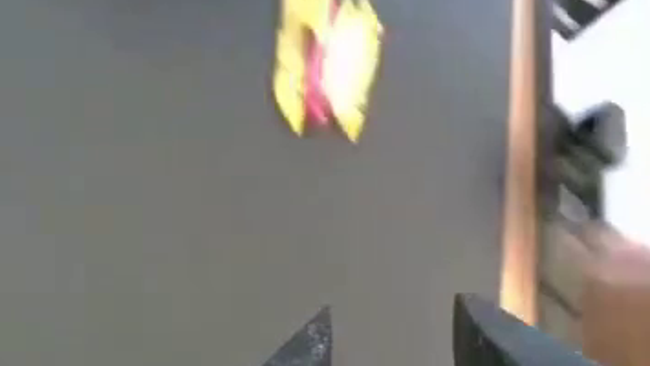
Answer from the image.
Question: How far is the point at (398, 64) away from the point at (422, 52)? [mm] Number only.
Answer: 27

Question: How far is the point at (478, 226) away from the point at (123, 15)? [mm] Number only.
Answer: 222

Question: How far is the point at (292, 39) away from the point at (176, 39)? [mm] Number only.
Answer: 66

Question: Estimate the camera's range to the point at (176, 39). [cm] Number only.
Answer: 31.0

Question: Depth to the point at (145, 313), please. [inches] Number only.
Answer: 9.4

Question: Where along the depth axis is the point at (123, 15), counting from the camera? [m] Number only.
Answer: 0.302

